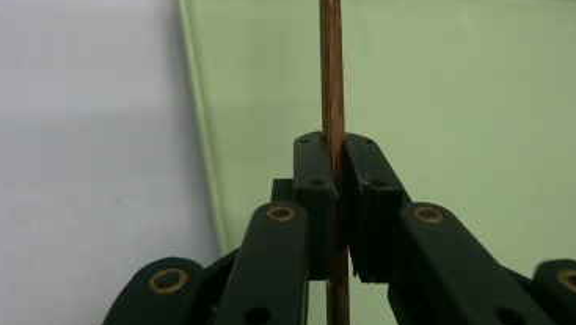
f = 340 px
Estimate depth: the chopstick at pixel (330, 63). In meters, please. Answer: Approx. 0.104 m
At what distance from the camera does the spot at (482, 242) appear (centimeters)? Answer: Approx. 18.6 cm
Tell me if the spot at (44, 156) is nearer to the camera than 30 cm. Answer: Yes
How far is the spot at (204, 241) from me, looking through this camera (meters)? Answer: Approx. 0.137 m
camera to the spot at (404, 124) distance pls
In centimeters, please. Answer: Approx. 18.5 cm
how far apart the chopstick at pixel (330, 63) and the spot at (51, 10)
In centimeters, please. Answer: Approx. 11.7 cm
